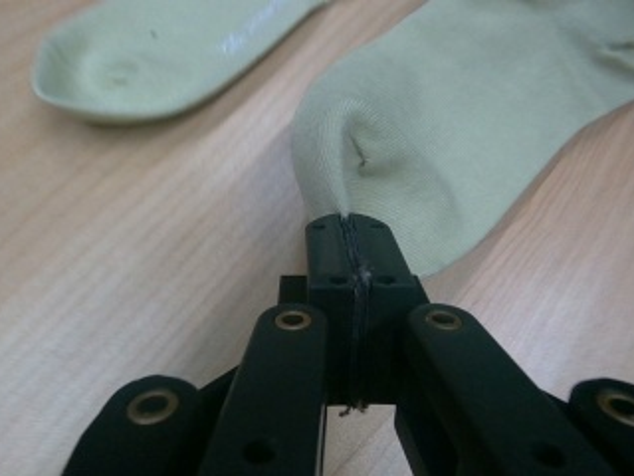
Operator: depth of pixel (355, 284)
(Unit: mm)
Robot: I'd estimate 83 mm.
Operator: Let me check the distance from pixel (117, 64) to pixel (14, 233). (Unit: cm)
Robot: My estimate is 8 cm.
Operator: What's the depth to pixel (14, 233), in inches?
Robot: 6 in or so.
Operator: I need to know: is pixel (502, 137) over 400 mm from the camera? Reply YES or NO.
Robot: NO
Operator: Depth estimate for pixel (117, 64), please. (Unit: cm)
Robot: I'd estimate 18 cm.
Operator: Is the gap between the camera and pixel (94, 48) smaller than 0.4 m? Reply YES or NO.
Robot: YES
